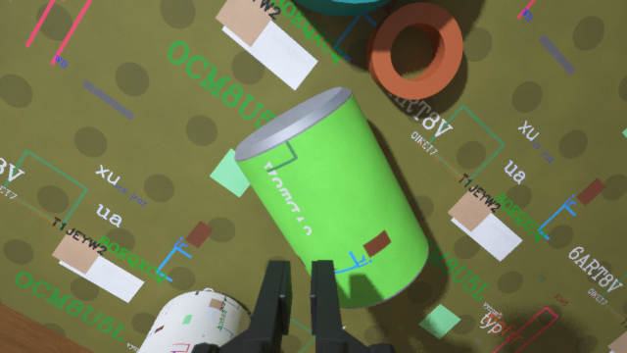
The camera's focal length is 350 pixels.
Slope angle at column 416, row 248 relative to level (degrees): 49°
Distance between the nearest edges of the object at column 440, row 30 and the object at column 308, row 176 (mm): 22 mm
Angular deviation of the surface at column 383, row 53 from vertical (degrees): 90°
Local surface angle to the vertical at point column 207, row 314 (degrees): 0°
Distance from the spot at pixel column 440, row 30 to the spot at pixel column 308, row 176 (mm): 117 mm
